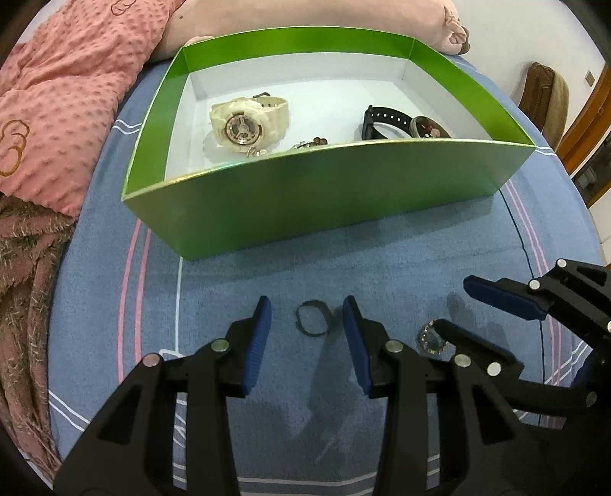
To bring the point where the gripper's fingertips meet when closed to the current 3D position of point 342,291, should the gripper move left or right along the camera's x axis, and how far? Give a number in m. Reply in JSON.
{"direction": "right", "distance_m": 0.022}

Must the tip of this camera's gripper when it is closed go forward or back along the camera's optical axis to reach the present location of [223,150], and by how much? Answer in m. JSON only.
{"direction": "forward", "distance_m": 0.045}

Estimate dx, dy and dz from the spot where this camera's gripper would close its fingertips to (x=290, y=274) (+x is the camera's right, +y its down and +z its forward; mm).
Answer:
(-9, -16, 6)

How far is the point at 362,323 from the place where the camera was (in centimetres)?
9.5

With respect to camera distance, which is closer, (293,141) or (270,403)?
(270,403)

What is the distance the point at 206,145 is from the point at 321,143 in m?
0.10

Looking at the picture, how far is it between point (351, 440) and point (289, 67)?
1.080ft

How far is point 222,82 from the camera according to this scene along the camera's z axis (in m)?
0.20

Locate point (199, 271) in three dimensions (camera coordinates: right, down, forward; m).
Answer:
(-0.065, 0.018, 0.135)

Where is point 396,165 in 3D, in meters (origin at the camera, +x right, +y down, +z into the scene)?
(0.043, -0.036, 0.101)

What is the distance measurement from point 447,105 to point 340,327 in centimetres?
25.2

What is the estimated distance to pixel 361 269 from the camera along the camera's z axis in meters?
0.14

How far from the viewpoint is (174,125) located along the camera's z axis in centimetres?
14.0

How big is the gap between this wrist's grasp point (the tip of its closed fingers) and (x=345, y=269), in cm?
3.2

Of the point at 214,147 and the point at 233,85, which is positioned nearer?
the point at 214,147

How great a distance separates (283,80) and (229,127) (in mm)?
127

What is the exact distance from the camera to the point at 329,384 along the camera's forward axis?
11.1cm

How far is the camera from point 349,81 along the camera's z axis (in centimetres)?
23.2

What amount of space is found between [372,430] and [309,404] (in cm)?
4.1

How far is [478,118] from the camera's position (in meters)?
0.16

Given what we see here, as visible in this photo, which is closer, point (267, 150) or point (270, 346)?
point (270, 346)

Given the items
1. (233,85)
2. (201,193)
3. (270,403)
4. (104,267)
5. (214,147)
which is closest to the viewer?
(201,193)

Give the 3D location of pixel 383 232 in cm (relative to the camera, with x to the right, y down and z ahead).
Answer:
(5.2, -0.7, 15.0)

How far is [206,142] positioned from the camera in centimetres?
18.0

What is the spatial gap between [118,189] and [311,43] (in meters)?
0.24

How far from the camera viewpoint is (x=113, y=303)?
0.12 metres

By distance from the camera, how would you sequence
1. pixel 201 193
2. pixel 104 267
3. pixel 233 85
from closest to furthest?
pixel 201 193 → pixel 104 267 → pixel 233 85
